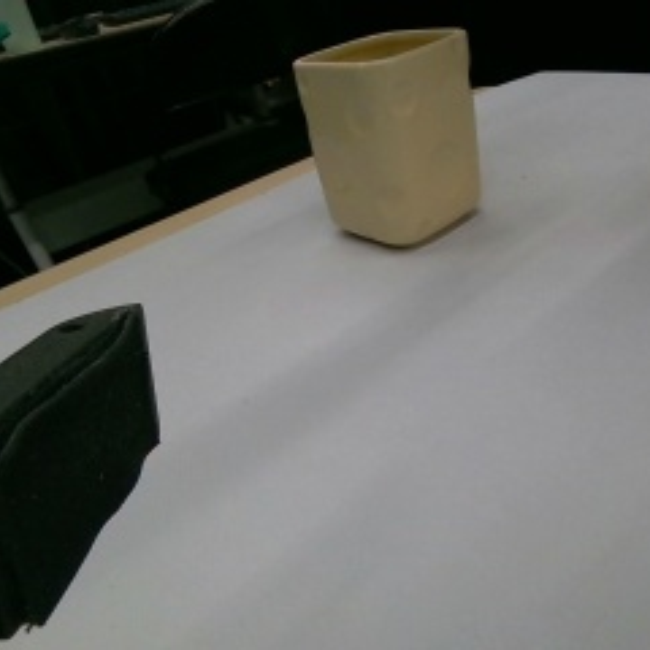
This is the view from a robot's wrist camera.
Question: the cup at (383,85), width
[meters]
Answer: 0.098 m.

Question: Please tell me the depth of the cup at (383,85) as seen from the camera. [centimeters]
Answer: 30.8 cm.

